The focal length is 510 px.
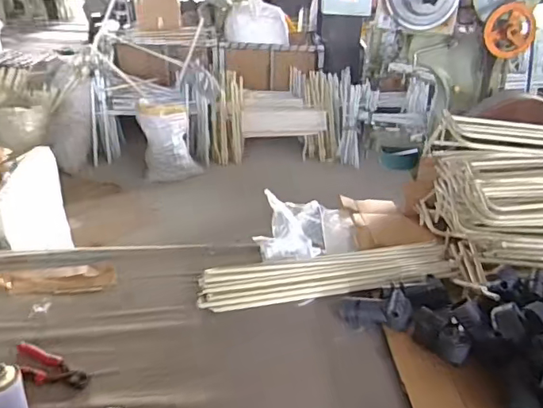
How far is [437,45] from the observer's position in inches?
65.36

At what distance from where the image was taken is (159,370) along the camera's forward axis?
1098mm

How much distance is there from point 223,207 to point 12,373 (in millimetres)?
1574

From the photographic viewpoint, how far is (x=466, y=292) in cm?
120.0

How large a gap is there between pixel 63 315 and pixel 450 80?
143.0 centimetres

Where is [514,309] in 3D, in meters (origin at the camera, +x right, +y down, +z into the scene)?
(0.501, 0.217, 1.002)

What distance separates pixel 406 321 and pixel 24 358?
82.0cm

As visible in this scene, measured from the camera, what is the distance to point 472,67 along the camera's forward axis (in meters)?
1.71

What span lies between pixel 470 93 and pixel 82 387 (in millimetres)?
1531

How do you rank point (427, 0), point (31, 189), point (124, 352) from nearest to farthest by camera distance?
1. point (124, 352)
2. point (427, 0)
3. point (31, 189)

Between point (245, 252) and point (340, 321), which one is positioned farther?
point (245, 252)

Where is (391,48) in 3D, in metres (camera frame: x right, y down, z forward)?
(0.412, -0.536, 1.697)

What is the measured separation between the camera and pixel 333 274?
4.326ft

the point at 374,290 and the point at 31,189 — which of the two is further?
the point at 31,189

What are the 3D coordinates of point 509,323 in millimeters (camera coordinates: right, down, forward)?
(489, 246, 1002)

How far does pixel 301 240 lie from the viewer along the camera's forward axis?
1.35m

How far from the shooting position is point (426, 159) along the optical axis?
1694mm

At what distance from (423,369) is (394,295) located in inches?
7.44

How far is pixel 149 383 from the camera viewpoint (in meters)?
1.06

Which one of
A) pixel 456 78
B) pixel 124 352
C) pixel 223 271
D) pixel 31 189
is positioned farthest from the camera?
pixel 31 189

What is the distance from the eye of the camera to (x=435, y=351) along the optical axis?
1.08 metres

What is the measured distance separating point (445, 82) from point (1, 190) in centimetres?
161.7

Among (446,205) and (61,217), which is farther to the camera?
(61,217)
